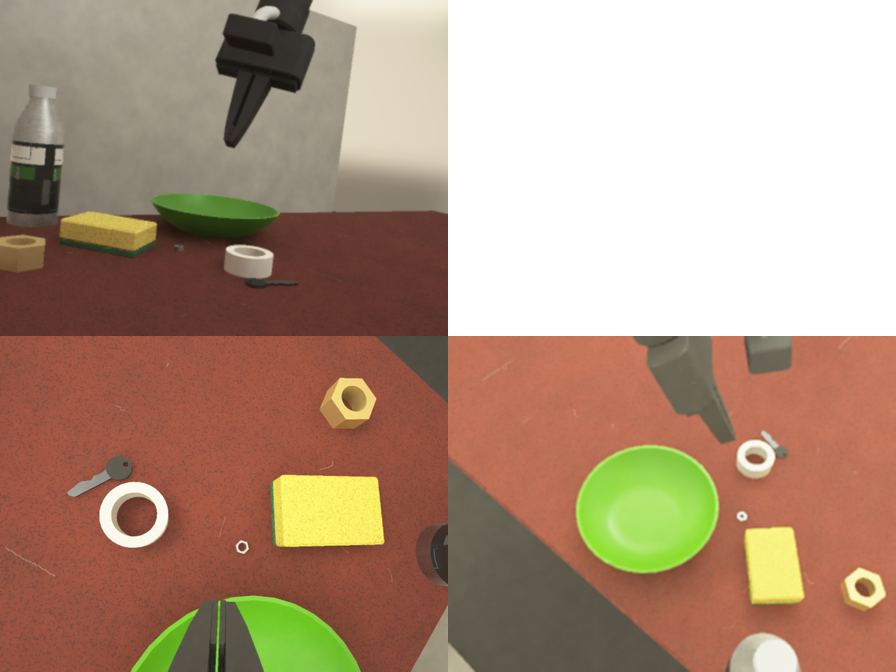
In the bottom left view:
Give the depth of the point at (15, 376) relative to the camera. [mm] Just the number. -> 213
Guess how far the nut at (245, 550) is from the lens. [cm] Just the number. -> 21.9
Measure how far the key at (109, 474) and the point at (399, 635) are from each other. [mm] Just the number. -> 279
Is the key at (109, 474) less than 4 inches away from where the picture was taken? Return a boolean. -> false
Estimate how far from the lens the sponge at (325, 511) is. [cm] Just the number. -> 21.2
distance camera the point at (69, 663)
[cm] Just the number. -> 19.1
